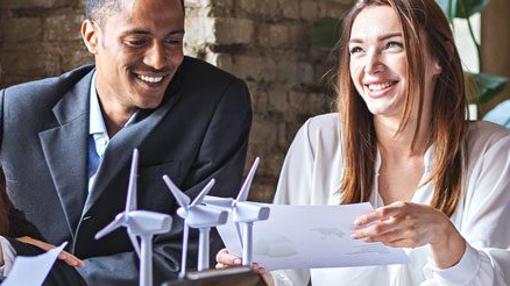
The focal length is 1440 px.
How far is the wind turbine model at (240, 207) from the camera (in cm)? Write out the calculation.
Edge pixels: (248, 170), (251, 265)
Actual size ≈ 16.8 cm
Size in pixels = √((251 - 248)² + (265 - 170)²) = 95 px
Distance = focal length × actual size / size in pixels = 1440 × 16.8 / 95 = 254.7 cm
